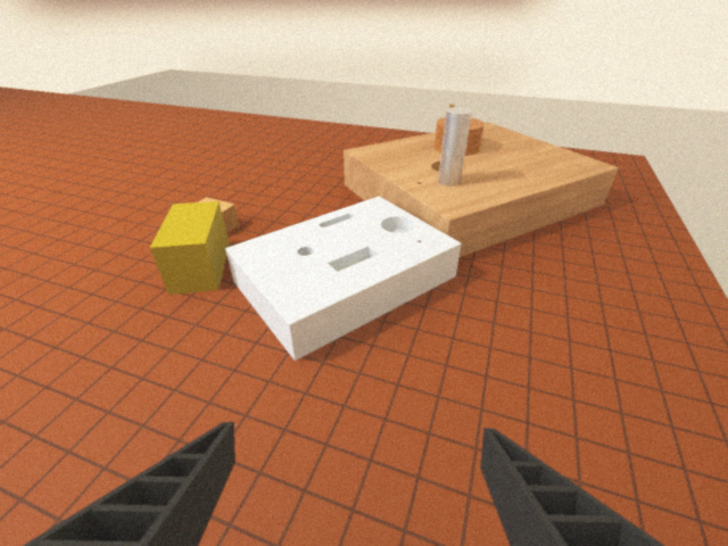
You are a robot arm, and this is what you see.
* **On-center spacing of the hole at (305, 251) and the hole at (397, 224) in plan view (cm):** 8
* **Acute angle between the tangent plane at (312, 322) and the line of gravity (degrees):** 0
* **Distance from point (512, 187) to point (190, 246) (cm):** 27
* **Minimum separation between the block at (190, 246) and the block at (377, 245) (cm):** 1
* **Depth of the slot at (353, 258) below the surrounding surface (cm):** 1
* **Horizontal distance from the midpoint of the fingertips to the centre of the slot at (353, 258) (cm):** 16
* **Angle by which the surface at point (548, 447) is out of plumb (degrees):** 90
